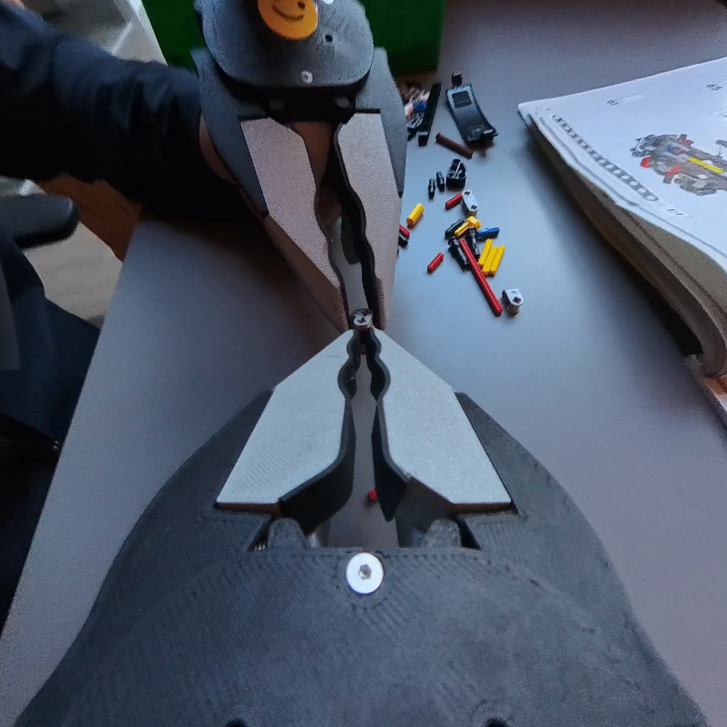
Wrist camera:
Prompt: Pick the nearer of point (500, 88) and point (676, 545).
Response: point (676, 545)

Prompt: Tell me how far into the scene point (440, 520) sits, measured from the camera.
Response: 0.064 m

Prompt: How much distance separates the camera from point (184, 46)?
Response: 0.308 m

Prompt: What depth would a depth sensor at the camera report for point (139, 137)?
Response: 0.230 m

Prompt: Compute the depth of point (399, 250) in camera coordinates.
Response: 0.218 m

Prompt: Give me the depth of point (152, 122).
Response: 0.225 m

